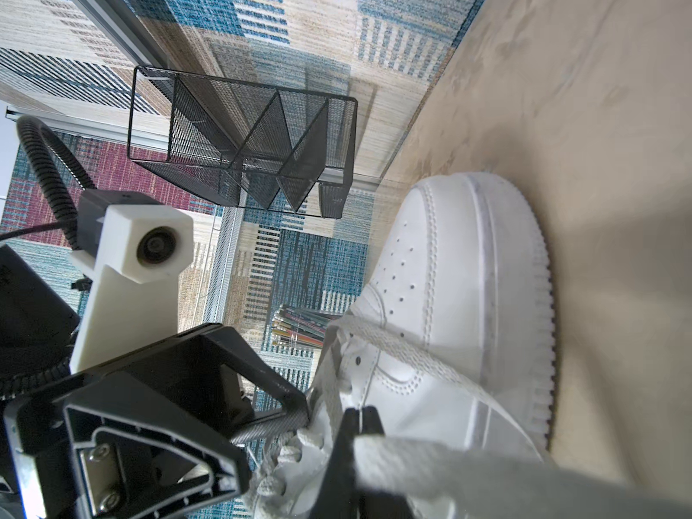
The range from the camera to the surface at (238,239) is 32 inches.
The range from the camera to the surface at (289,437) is 6 inches.
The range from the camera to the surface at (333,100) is 17 inches.
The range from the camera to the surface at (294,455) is 6 inches.
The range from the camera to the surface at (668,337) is 3 inches.
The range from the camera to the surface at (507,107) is 6 inches.
